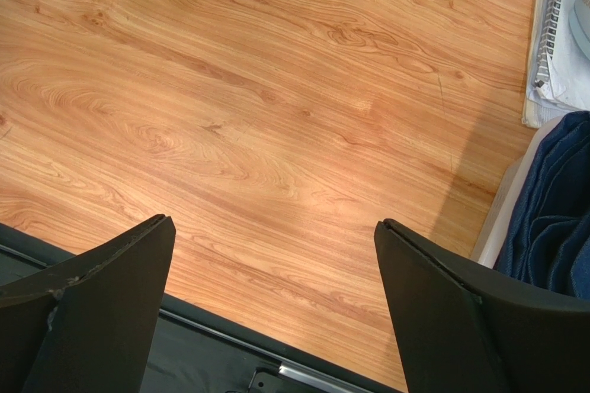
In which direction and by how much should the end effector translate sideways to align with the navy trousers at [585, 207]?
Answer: 25.9 centimeters right.
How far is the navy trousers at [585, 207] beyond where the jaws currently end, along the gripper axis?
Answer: 10.0 centimeters.
